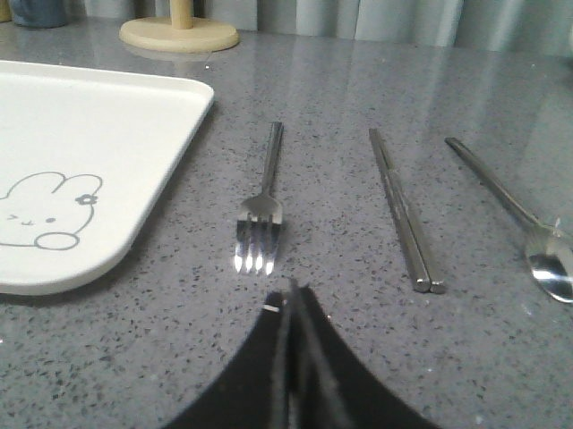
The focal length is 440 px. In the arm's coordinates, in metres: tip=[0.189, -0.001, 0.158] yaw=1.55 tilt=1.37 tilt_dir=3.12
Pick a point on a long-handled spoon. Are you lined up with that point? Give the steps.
Long-handled spoon: pixel (548, 259)
Going straight down, the gripper lands: below the picture
Gap right in the picture ≈ 0.139 m
Gap up in the picture ≈ 0.104 m
Picture right, in the arm's axes = (cos(yaw), sin(yaw)) = (cos(1.55), sin(1.55)) = (0.021, 1.000)
Picture up, in the arm's axes = (-sin(yaw), cos(yaw)) = (-1.000, 0.021)
Move = gap right × picture right + gap up × picture up = 0.139 × (0.021, 1.000) + 0.104 × (-1.000, 0.021) = (-0.101, 0.141) m
Target = tip + move = (0.189, -0.001) + (-0.101, 0.141) = (0.088, 0.140) m
Length of the move = √((-0.101)² + 0.141²) = 0.173 m
Lined up (within 0.02 m)? 0.173 ≥ 0.02, so no
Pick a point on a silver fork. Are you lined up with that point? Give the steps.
Silver fork: pixel (261, 206)
Going straight down, the gripper lands: below the picture
Gap right in the picture ≈ -0.014 m
Gap up in the picture ≈ 0.117 m
Picture right, in the arm's axes = (cos(yaw), sin(yaw)) = (cos(1.55), sin(1.55)) = (0.021, 1.000)
Picture up, in the arm's axes = (-sin(yaw), cos(yaw)) = (-1.000, 0.021)
Move = gap right × picture right + gap up × picture up = -0.014 × (0.021, 1.000) + 0.117 × (-1.000, 0.021) = (-0.117, -0.012) m
Target = tip + move = (0.189, -0.001) + (-0.117, -0.012) = (0.072, -0.013) m
Length of the move = √((-0.117)² + (-0.012)²) = 0.118 m
Lined up (within 0.02 m)? 0.118 ≥ 0.02, so no
